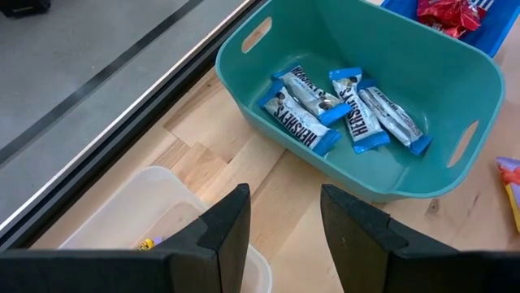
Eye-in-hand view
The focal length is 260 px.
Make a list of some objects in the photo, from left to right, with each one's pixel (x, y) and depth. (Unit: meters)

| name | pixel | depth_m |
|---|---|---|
| black object | [28, 225] | 0.234 |
| clear plastic bin | [153, 203] | 0.248 |
| purple yellow snack package | [301, 124] | 0.258 |
| purple yellow snack package | [328, 108] | 0.261 |
| purple yellow snack package | [365, 129] | 0.252 |
| purple yellow snack package | [395, 119] | 0.250 |
| teal plastic bin | [453, 91] | 0.232 |
| red candy bag | [453, 18] | 0.300 |
| blue plastic bin | [501, 15] | 0.279 |

